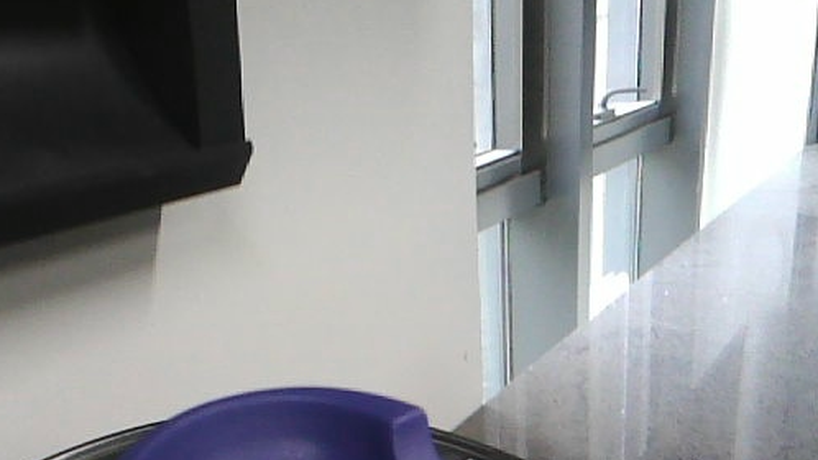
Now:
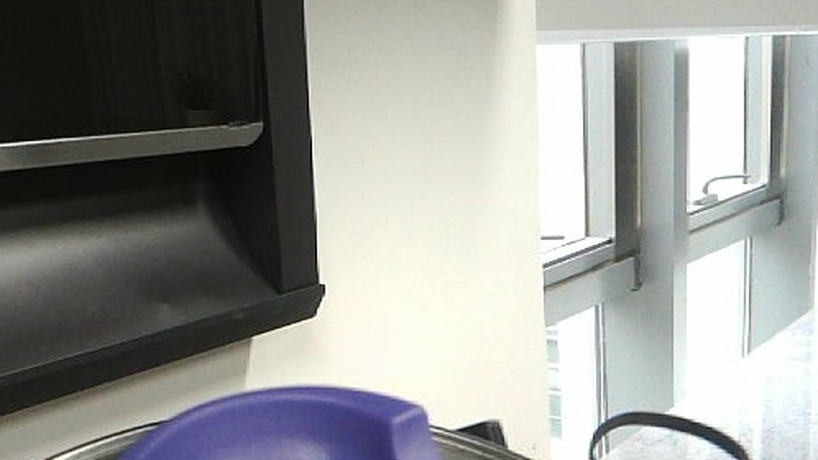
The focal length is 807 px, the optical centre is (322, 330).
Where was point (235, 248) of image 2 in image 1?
[137, 90]
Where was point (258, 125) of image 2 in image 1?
out of view
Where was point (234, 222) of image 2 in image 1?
[134, 55]
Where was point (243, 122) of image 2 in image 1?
out of view
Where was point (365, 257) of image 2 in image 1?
[290, 126]
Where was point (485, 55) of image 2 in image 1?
out of view
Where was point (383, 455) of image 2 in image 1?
moved
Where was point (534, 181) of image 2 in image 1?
[468, 56]
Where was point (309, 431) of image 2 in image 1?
moved
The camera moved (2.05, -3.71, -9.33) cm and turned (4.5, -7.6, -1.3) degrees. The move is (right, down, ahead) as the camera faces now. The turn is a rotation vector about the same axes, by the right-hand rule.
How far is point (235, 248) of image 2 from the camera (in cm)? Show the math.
Match in image 1: (137, 90)
Lens distortion: small
Corrected for the turn = (137, 90) rotated by (-4.5, 7.6, 1.3) degrees = (254, 159)
Shift in y = 159 - 248 = -89 px
Pixels from centre = 159 - 330 = -171 px
Depth = (focal length * move down - pixels from centre * move ahead) / shift = (807 * (-3.71) - (-171) * (-9.33)) / (-89) = (-2993.97 - 1595.43) / (-89) = -4589.4 / (-89) = 51.6 cm
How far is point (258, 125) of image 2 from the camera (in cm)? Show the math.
Match in image 1: out of view, so can't triangulate
Depth: about 48.2 cm
